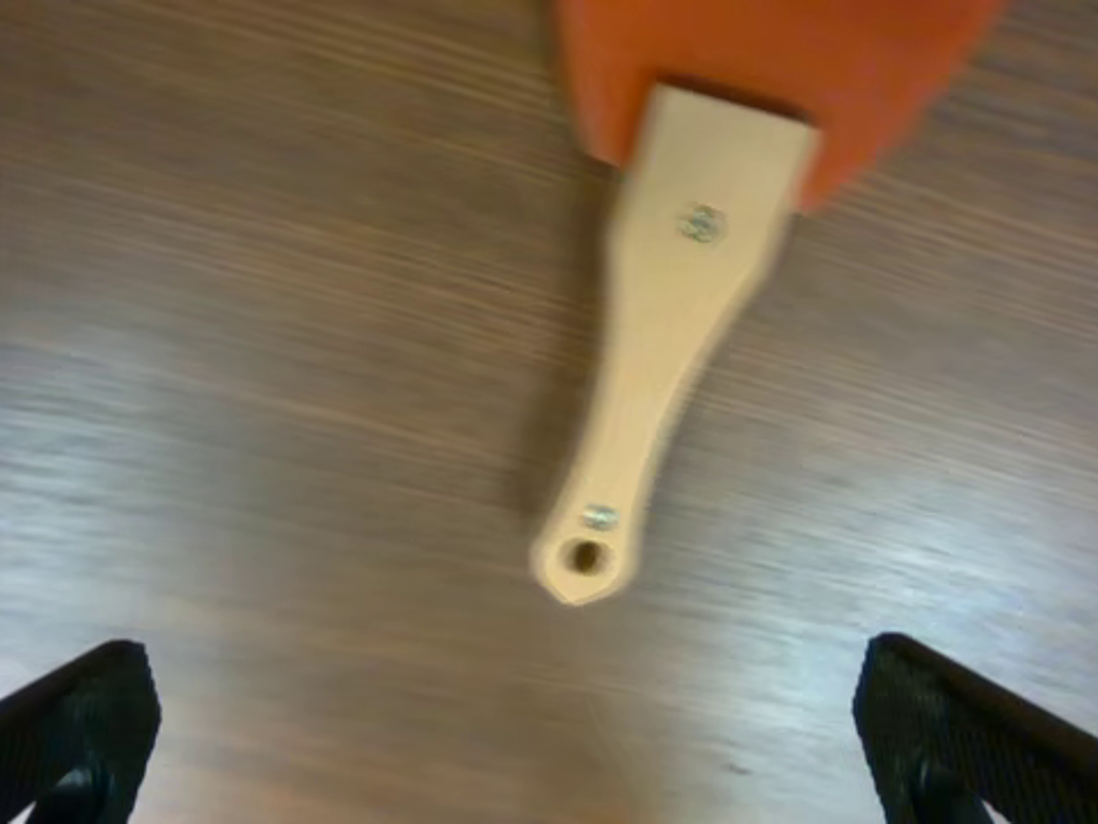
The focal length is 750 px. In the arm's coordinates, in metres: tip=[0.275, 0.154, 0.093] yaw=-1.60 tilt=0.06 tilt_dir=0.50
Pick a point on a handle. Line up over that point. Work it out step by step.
Handle: at (710, 186)
Spot straight below the gripper: (521, 384)
Gap right in the image ≈ 0.039 m
Gap up in the image ≈ 0.052 m
Image right, in the arm's axes = (cos(yaw), sin(yaw)) = (cos(-1.60), sin(-1.60)) = (-0.029, -1.000)
Image up, in the arm's axes = (-sin(yaw), cos(yaw)) = (1.000, -0.029)
Move = gap right × image right + gap up × image up = 0.039 × (-0.029, -1.000) + 0.052 × (1.000, -0.029) = (0.051, -0.041) m
Target = tip + move = (0.275, 0.154) + (0.051, -0.041) = (0.326, 0.113) m
Distance to move = √(0.051² + (-0.041)²) = 0.065 m
Lined up before moving (within 0.02 m)? 0.065 ≥ 0.02, so no
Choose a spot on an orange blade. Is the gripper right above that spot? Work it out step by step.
Orange blade: at (833, 60)
Spot straight below the gripper: (521, 384)
Gap right in the image ≈ 0.063 m
Gap up in the image ≈ 0.076 m
Image right, in the arm's axes = (cos(yaw), sin(yaw)) = (cos(-1.60), sin(-1.60)) = (-0.029, -1.000)
Image up, in the arm's axes = (-sin(yaw), cos(yaw)) = (1.000, -0.029)
Move = gap right × image right + gap up × image up = 0.063 × (-0.029, -1.000) + 0.076 × (1.000, -0.029) = (0.074, -0.065) m
Target = tip + move = (0.275, 0.154) + (0.074, -0.065) = (0.349, 0.089) m
Distance to move = √(0.074² + (-0.065)²) = 0.098 m
Lined up (within 0.02 m)? 0.098 ≥ 0.02, so no
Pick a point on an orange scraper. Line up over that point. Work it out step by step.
Orange scraper: at (742, 94)
Spot straight below the gripper: (521, 384)
Gap right in the image ≈ 0.045 m
Gap up in the image ≈ 0.069 m
Image right, in the arm's axes = (cos(yaw), sin(yaw)) = (cos(-1.60), sin(-1.60)) = (-0.029, -1.000)
Image up, in the arm's axes = (-sin(yaw), cos(yaw)) = (1.000, -0.029)
Move = gap right × image right + gap up × image up = 0.045 × (-0.029, -1.000) + 0.069 × (1.000, -0.029) = (0.068, -0.047) m
Target = tip + move = (0.275, 0.154) + (0.068, -0.047) = (0.343, 0.107) m
Distance to move = √(0.068² + (-0.047)²) = 0.083 m
Lined up before moving (within 0.02 m)? 0.083 ≥ 0.02, so no
